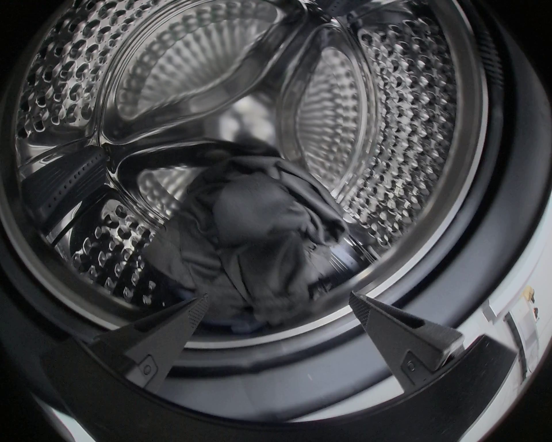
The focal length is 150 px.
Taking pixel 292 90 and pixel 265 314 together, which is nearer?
pixel 265 314

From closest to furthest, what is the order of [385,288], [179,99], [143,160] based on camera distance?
[385,288] < [179,99] < [143,160]

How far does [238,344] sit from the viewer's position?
0.098 metres

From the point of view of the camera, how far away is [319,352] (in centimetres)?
9.6

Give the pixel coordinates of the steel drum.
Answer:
(402, 114)

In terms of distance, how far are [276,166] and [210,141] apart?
130mm

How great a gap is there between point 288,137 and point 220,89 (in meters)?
0.117

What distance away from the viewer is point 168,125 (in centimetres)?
15.8

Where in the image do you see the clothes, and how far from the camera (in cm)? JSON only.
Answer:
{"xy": [258, 242], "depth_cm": 11.4}

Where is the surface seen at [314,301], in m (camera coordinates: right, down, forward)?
(0.039, 0.079, 0.133)

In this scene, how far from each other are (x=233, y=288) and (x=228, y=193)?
7.4cm

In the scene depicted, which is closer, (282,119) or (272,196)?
(272,196)

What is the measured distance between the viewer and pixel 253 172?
0.128m

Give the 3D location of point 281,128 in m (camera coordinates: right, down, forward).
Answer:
(0.010, -0.134, 0.195)

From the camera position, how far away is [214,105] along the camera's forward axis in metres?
0.156

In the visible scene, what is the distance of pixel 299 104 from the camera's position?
0.184 metres

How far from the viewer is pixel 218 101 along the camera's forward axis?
0.154 meters

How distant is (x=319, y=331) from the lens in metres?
0.108

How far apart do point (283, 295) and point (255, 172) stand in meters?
0.109
